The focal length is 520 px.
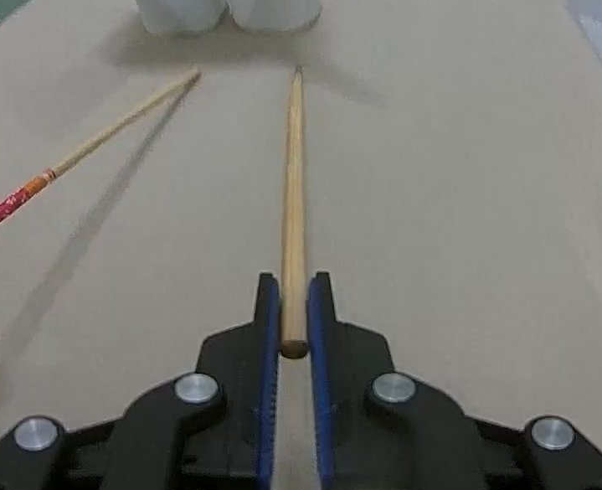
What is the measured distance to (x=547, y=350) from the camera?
0.587ft

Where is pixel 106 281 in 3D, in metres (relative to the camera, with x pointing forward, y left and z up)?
(0.224, 0.089, -0.018)

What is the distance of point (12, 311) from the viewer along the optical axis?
8.55 inches

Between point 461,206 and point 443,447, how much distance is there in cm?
17.4

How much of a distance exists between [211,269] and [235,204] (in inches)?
1.51

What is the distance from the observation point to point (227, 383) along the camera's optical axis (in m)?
0.09

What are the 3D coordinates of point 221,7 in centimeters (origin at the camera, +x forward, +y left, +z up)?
(36.2, 6.2, 18.2)

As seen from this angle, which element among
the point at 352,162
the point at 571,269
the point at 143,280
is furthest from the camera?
the point at 352,162

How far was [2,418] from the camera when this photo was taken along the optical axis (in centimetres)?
18.2

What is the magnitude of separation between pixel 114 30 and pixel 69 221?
0.22 metres

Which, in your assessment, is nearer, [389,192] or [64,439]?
[64,439]

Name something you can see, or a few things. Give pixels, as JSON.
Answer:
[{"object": "plain wooden chopstick", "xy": [293, 168]}]

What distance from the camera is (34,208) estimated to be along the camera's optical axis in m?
0.26

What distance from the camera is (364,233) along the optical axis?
0.23m

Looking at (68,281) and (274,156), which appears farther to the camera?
(274,156)

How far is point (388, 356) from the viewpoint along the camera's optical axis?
9.6cm

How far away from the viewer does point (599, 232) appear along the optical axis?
209mm

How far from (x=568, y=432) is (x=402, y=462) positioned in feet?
0.09
